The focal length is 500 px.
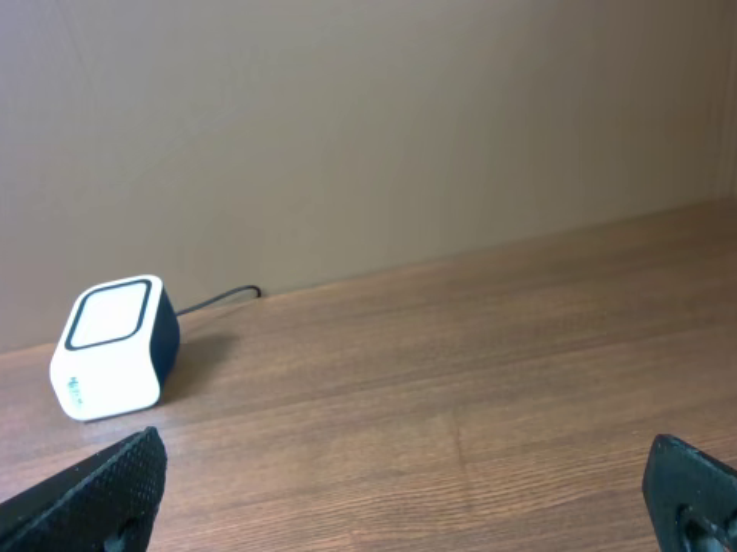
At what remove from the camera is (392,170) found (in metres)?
0.583

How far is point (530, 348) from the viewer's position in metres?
0.423

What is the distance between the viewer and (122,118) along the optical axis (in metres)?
0.547

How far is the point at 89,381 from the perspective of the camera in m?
0.457

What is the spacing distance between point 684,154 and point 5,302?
2.794 ft

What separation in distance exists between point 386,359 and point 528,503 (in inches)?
7.72

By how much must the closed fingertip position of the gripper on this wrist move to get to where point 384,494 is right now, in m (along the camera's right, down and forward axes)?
(0.004, 0.106, 0.224)

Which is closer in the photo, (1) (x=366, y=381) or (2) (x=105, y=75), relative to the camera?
(1) (x=366, y=381)

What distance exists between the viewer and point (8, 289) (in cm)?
62.3

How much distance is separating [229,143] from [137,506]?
1.710ft

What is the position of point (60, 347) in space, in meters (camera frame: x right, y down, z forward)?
(-0.280, 0.065, 0.475)

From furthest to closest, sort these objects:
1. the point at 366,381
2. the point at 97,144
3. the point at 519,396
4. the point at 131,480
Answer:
the point at 97,144
the point at 366,381
the point at 519,396
the point at 131,480

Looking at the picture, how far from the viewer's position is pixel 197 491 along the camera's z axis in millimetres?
362

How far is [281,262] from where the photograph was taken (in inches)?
24.63

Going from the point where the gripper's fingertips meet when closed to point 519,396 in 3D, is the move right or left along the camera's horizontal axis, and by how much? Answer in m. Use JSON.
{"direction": "right", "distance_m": 0.109}

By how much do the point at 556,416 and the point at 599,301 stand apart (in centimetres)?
16.7

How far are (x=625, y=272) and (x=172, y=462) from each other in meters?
0.459

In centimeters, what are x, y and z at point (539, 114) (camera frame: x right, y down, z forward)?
(19.9, -18.8, 56.2)

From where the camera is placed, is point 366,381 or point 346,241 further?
point 346,241

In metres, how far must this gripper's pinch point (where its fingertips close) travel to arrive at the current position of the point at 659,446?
0.047

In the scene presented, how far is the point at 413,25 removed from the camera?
0.519 meters

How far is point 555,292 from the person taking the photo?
496mm

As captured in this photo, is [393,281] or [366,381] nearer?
[366,381]

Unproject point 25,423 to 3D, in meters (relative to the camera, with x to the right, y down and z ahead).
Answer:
(-0.323, 0.140, 0.492)

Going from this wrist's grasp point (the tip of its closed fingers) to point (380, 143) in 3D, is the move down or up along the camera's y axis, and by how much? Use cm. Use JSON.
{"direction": "up", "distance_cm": 18.6}

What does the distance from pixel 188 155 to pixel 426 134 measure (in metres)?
0.267

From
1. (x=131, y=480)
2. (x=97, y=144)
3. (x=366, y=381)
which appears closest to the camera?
(x=131, y=480)
